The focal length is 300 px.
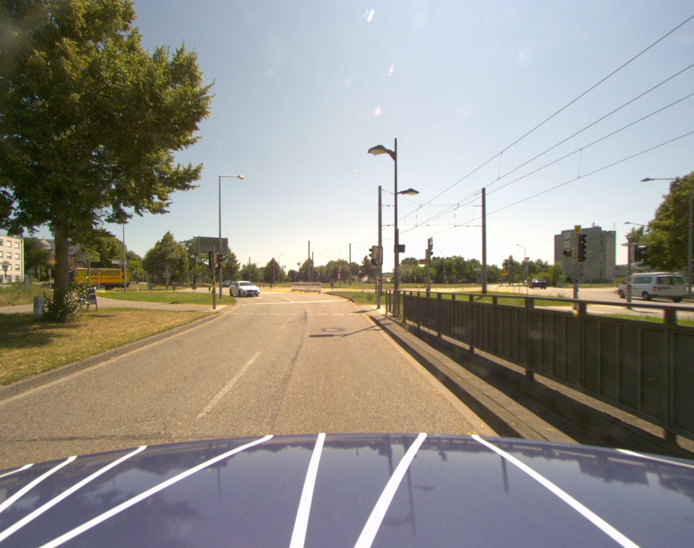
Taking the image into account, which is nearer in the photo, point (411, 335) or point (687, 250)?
point (411, 335)

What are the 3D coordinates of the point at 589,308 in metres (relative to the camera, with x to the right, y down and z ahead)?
(12.38, 1.80, 16.47)

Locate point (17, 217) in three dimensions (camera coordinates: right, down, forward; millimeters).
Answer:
(-11624, -1987, 9639)

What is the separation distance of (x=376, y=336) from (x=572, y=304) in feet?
48.5

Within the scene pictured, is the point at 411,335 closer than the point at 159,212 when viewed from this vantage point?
Yes

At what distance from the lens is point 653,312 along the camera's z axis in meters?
14.7

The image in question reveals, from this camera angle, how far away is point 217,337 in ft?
28.3

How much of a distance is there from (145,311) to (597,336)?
60.7 feet

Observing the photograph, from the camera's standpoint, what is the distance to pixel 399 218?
34.4 ft

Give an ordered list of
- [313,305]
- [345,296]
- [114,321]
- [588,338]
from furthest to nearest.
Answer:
[345,296] → [313,305] → [114,321] → [588,338]

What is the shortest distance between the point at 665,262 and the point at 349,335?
143 feet

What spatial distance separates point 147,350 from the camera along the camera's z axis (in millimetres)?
6935

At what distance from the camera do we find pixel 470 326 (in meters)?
5.01

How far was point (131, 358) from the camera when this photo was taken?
6.23 metres

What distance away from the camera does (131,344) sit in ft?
22.1

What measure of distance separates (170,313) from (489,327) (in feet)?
48.4

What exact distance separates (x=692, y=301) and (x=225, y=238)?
1314 inches

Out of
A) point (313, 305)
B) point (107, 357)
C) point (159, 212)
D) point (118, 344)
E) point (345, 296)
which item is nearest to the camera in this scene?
point (107, 357)

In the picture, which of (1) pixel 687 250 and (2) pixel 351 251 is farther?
(2) pixel 351 251

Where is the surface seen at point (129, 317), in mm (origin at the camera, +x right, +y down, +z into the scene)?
(-9680, 1927, 12405)

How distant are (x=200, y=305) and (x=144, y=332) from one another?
398 inches

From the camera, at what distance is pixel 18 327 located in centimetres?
850

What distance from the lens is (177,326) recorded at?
9.53m
